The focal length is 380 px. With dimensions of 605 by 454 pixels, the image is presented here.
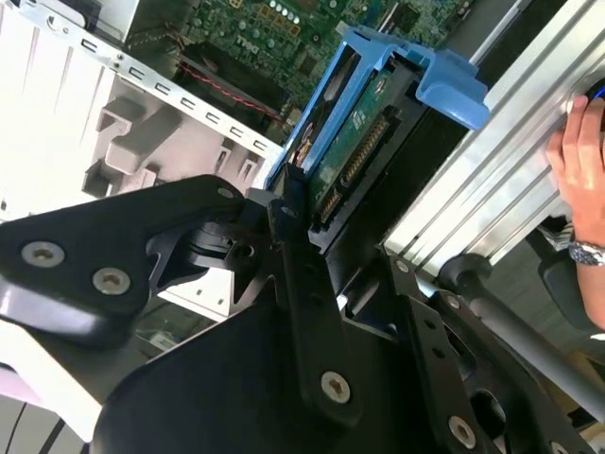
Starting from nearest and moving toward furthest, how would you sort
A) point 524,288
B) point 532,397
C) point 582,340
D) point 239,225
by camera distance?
point 532,397 < point 239,225 < point 524,288 < point 582,340

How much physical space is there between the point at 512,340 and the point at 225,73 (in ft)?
1.693

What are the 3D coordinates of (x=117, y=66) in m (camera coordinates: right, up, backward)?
(-0.142, 0.123, -0.287)

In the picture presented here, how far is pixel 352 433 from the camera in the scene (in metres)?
0.063

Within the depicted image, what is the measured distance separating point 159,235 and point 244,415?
4.6 centimetres

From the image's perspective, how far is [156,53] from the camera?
0.331 m

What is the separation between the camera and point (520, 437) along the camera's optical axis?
8.1 centimetres

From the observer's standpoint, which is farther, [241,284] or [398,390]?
[241,284]

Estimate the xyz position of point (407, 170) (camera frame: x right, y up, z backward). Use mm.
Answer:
(33, 17, -115)

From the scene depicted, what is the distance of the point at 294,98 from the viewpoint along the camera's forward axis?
0.447 meters

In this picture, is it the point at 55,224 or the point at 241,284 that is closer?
the point at 55,224

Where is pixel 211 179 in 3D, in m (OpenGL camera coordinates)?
(-0.028, 0.014, -0.116)

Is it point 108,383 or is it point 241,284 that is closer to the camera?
point 108,383

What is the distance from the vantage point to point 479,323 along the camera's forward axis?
11.3cm

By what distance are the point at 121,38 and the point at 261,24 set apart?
6.66 inches

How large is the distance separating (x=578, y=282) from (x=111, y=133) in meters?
0.764

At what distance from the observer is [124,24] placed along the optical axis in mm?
284

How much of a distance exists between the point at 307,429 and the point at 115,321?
0.122ft

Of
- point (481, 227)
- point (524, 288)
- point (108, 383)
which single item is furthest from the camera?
point (524, 288)

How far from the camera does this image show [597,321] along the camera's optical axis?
635 mm

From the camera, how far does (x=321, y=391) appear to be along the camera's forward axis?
0.204 ft

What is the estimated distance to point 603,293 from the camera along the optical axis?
588mm
